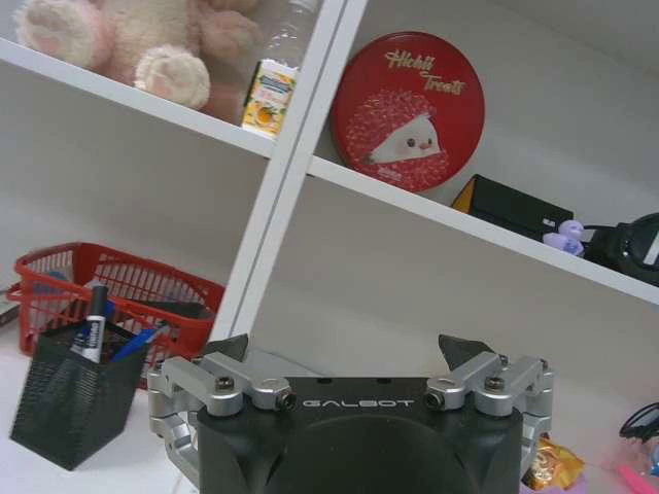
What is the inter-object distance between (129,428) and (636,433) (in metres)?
0.614

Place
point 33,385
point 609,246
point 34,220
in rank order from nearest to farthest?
1. point 33,385
2. point 609,246
3. point 34,220

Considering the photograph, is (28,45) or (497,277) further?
(497,277)

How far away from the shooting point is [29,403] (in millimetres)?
366

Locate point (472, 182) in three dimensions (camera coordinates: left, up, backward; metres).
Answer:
(-0.212, 0.097, -0.579)

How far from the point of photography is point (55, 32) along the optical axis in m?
0.389

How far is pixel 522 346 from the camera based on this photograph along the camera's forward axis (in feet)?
2.354

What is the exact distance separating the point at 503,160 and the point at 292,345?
46.4cm

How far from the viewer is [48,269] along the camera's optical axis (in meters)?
0.540

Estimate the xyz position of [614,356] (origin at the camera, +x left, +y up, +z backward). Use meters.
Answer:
(-0.531, -0.196, -0.733)

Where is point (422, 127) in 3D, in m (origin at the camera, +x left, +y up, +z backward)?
(-0.136, 0.171, -0.559)

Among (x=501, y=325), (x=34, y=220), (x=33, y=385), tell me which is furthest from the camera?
(x=501, y=325)

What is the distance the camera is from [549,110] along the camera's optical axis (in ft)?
2.113

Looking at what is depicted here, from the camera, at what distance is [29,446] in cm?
37.2

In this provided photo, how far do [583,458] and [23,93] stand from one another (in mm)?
1141

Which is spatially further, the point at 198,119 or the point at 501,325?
the point at 501,325

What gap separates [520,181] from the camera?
2.177 feet

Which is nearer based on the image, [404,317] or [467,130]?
[467,130]

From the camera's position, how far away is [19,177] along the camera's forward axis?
0.608 m

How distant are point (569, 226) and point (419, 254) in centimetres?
23.4

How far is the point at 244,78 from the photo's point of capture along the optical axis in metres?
0.543

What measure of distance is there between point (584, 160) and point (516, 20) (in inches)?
9.86

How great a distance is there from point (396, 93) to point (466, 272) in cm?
31.9
